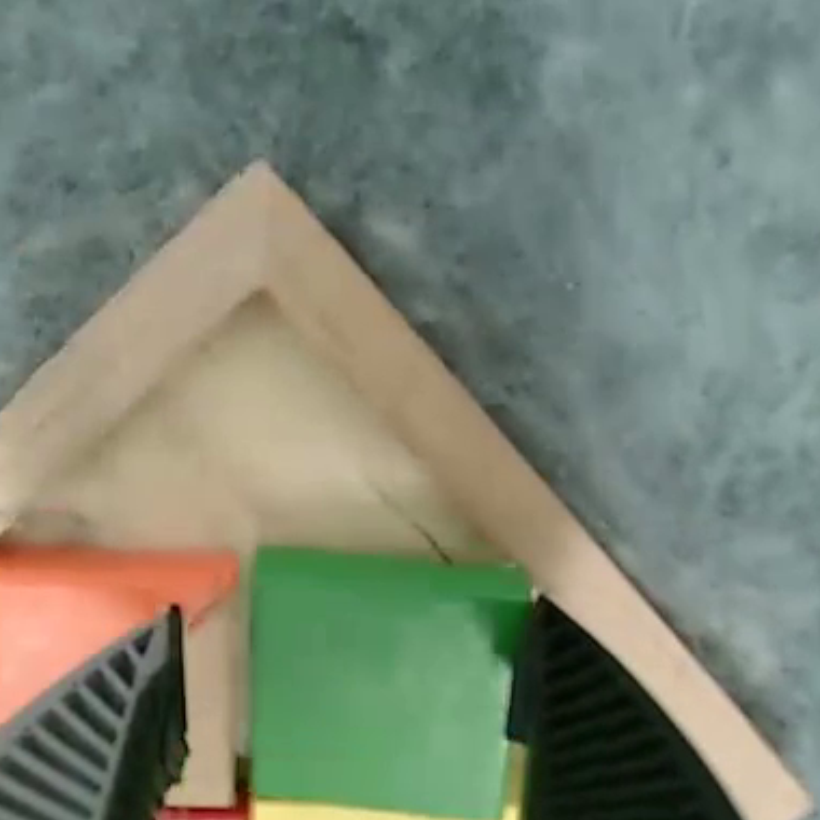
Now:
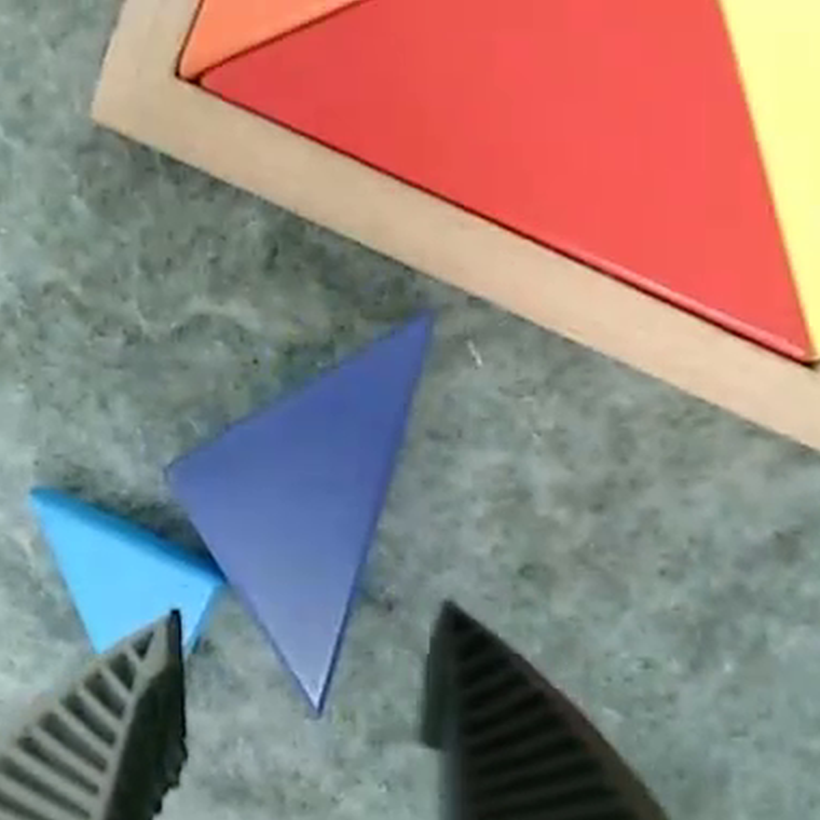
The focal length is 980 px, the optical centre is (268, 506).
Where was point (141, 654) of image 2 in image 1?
on the gripper
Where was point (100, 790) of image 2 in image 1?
on the gripper
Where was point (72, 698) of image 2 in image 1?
on the gripper
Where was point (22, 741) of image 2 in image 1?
on the gripper
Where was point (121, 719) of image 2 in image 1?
on the gripper
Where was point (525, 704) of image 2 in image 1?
on the gripper
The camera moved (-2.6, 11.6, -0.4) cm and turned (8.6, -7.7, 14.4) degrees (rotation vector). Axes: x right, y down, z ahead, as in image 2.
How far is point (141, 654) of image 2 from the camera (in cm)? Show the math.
Match in image 1: it moves with the camera, so can't triangulate
Depth by eye ≈ 11.5 cm
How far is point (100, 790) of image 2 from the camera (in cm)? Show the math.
Match in image 1: it moves with the camera, so can't triangulate
Depth by eye ≈ 9.4 cm
